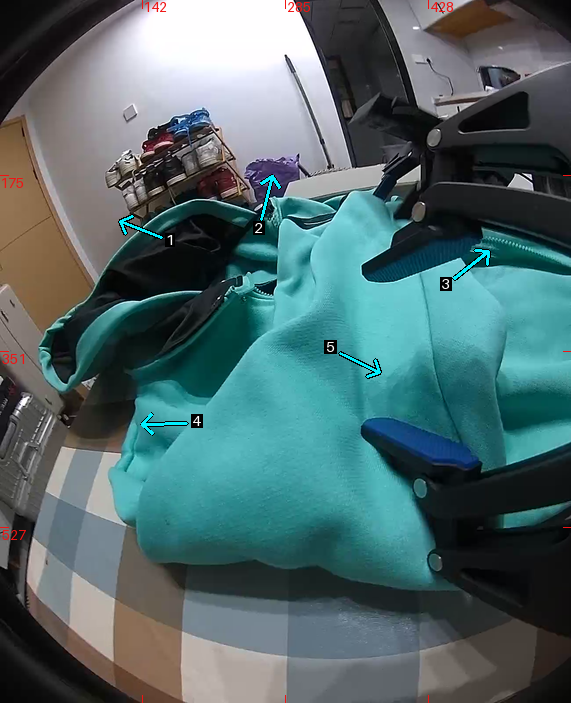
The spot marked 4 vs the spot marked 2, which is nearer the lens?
The closer one is the spot marked 4.
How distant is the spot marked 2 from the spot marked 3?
Around 118.3cm.
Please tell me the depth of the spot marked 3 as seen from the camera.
Estimated at 18.7cm.
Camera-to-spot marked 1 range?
I'd estimate 135.4cm.
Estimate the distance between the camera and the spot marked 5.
Around 12.0cm.
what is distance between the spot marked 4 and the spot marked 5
My estimate is 15.9cm.
